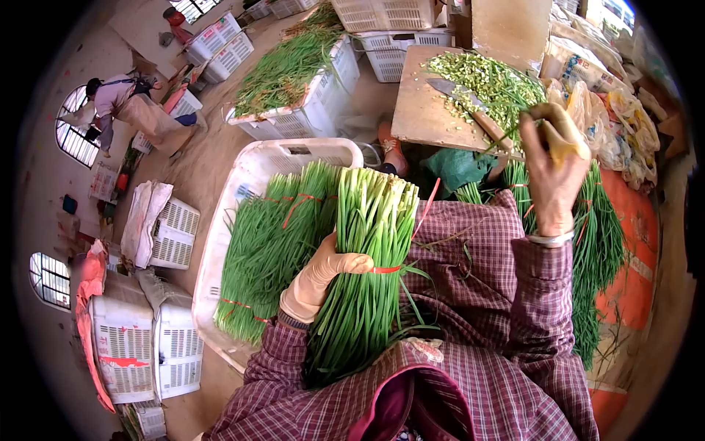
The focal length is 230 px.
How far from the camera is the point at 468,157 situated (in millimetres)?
542

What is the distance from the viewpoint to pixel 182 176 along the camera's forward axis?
145.4 cm

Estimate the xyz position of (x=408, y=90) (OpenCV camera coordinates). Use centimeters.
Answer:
(12.9, -34.3, 50.8)

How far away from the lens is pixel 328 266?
0.251 meters

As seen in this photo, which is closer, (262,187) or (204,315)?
(204,315)

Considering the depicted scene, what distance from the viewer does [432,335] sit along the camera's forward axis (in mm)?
364

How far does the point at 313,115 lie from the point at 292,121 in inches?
3.34

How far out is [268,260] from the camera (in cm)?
57.3

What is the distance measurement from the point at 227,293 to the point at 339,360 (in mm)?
548

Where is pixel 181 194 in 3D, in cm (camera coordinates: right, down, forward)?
(-140.4, -21.4, 138.2)

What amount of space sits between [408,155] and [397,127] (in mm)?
499

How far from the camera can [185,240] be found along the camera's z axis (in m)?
1.060

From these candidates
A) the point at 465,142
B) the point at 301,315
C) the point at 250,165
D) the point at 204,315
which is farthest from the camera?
the point at 250,165

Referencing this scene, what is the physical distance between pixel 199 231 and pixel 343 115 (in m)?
1.100

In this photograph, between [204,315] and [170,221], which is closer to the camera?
[204,315]

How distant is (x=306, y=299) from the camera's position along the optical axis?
10.66 inches

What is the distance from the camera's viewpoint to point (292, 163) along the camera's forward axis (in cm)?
73.3

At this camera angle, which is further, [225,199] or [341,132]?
[341,132]

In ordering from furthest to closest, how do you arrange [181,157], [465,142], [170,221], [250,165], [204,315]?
[181,157] > [170,221] > [250,165] > [204,315] > [465,142]

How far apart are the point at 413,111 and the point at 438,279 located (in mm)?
389

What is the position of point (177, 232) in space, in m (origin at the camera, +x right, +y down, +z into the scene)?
(-1.042, 0.064, 0.989)

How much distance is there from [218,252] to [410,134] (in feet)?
2.257

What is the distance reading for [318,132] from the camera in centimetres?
85.9
